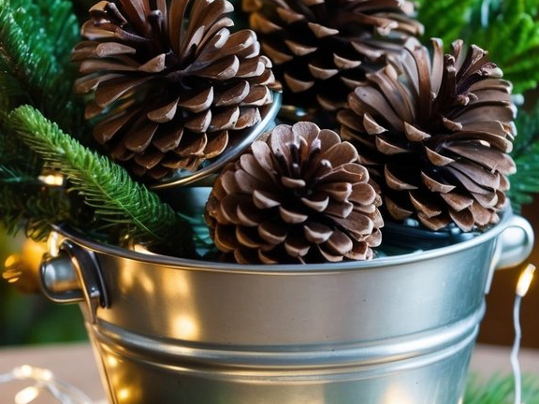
- the bucket rim actual length: 22.0 centimetres.
- point-to-point distance the galvanized metal bucket seen at column 282, row 361–the brown pine cone seen at column 330, row 7: 20.7 centimetres.
- the bucket handle seen at column 73, row 277 width (real): 3.1 centimetres.
